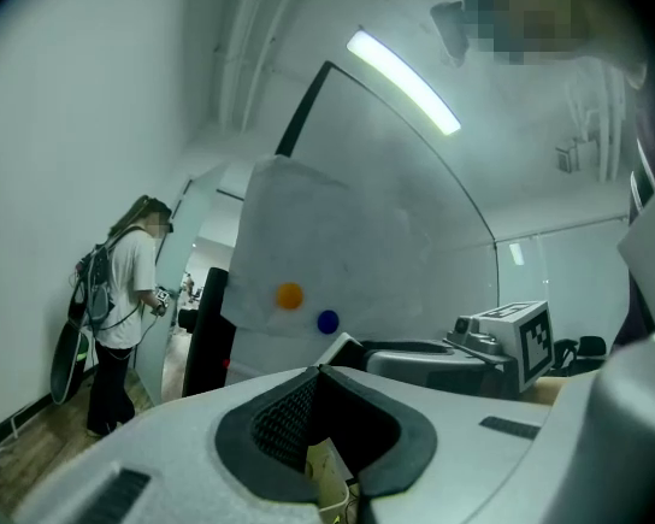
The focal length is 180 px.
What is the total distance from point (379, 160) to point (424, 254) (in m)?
0.197

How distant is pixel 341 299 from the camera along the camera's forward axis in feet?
0.749

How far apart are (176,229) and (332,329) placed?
2.300 metres

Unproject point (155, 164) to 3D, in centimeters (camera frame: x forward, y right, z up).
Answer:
(126.0, -167.2, 102.8)

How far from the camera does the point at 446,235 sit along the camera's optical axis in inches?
17.47

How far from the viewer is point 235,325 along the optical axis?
158 millimetres

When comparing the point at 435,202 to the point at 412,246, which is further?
the point at 435,202

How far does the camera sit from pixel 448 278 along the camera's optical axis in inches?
16.20

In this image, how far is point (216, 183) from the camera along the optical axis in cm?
192.5

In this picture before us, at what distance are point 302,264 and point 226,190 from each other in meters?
2.317

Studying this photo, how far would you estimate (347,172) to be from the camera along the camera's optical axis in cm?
27.7

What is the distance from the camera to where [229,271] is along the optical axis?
0.160 metres

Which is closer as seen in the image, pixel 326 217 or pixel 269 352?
pixel 269 352

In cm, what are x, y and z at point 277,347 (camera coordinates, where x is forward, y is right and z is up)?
(18.0, -5.4, -9.3)

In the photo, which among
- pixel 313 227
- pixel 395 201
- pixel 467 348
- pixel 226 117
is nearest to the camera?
pixel 467 348

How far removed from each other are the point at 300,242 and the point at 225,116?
2703 mm

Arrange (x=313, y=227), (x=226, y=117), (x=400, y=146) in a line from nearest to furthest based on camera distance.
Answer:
(x=313, y=227), (x=400, y=146), (x=226, y=117)

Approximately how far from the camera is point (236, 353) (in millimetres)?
158

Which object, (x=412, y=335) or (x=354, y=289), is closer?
(x=354, y=289)

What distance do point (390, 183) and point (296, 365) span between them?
13.63 inches

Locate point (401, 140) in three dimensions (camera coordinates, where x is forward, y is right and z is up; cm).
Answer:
(40.9, 19.1, 30.9)

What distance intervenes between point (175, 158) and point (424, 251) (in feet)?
8.553

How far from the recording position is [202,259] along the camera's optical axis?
81.44 inches
